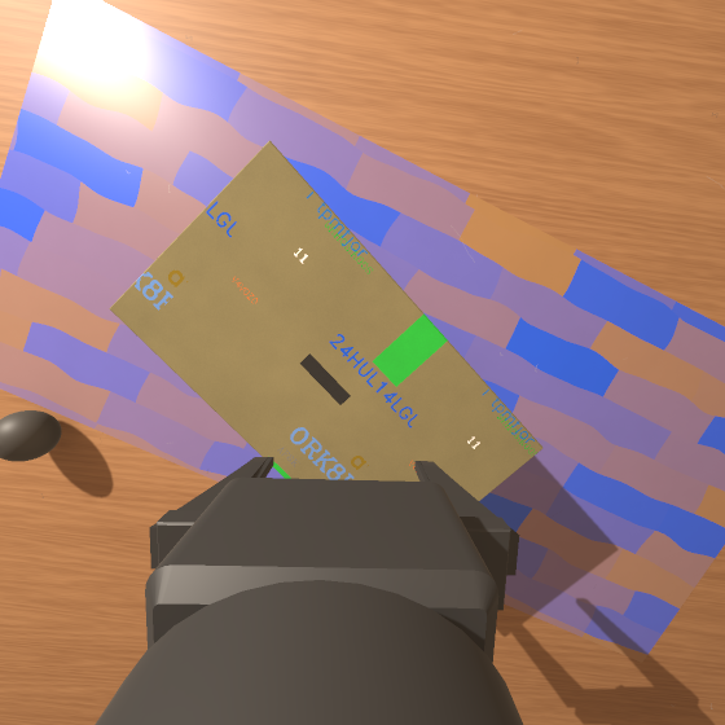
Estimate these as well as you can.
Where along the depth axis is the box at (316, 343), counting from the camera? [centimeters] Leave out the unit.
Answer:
16.7
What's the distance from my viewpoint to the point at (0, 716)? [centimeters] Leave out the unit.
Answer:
30.5
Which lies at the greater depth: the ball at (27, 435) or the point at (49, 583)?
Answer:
point at (49, 583)
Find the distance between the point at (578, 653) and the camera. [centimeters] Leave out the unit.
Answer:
29.9
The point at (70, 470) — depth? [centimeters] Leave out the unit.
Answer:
26.9
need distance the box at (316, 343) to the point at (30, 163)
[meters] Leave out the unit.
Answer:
0.279
